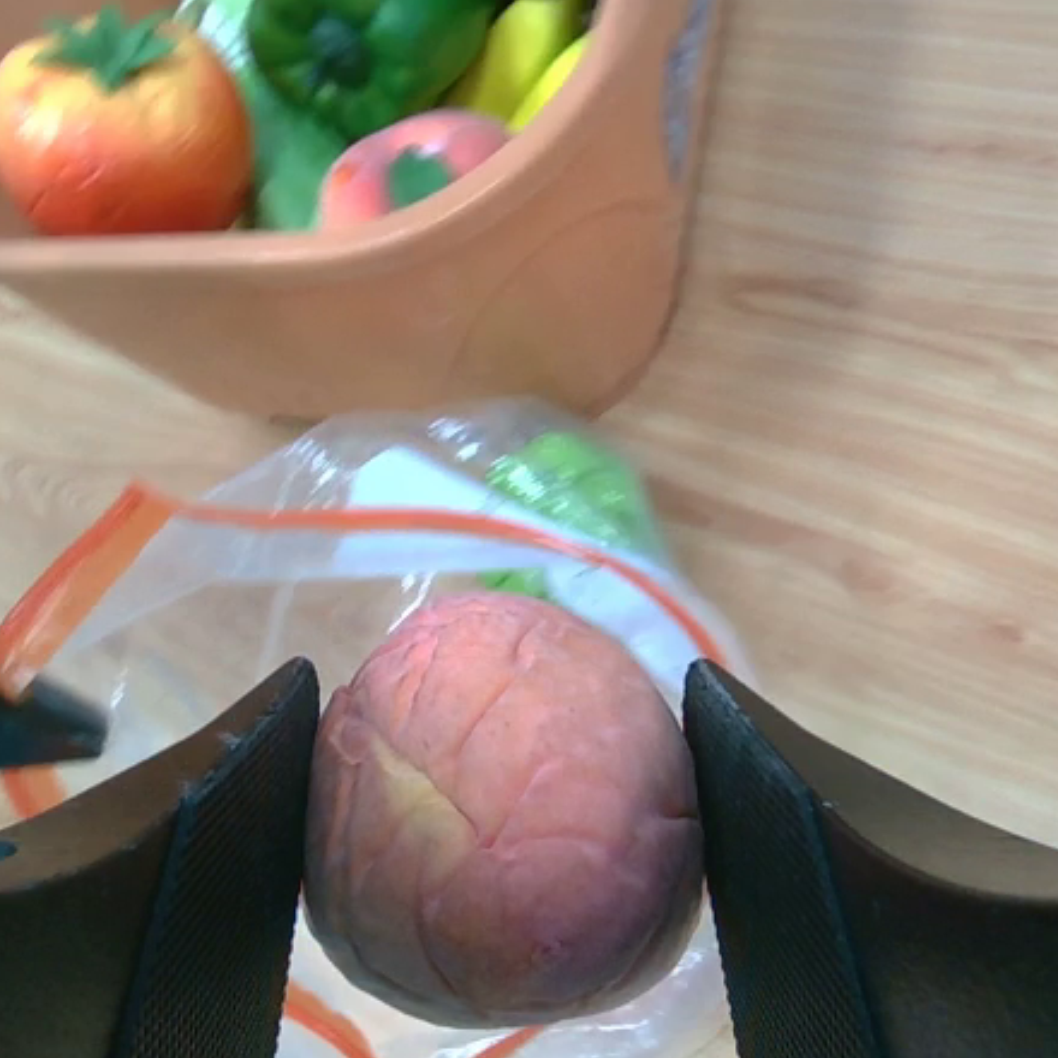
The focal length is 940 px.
Image-space vertical direction needed to move the peach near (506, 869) onto the orange-red fruit near (147, 157): up or down? Answer: up
if the fingers only open to 2.6 centimeters, is the peach too wide for them? Yes or no? Answer: yes
The orange-red fruit near (147, 157) is where the peach needs to go. Does it have to move closer to the camera or farther from the camera? Answer: farther
For the orange-red fruit near (147, 157), the stationary target, which direction must the peach be moved horizontally in the image? Answer: left
